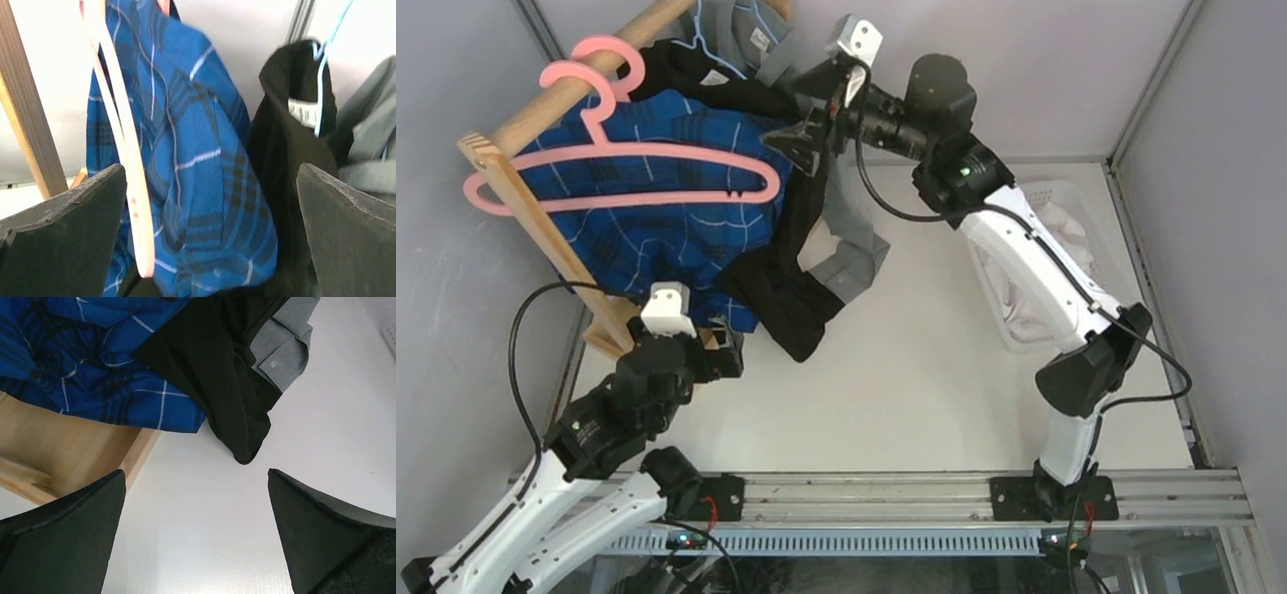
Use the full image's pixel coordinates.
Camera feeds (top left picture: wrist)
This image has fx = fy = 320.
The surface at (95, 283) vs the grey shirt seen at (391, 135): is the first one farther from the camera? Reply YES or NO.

NO

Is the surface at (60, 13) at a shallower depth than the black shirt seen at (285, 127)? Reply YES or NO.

NO

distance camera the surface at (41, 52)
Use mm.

Looks like 593 mm.

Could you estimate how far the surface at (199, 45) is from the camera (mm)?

It's about 247 mm away.

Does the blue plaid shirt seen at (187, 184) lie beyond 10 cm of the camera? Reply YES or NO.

YES

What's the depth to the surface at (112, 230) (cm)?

Maybe 13.0 cm.

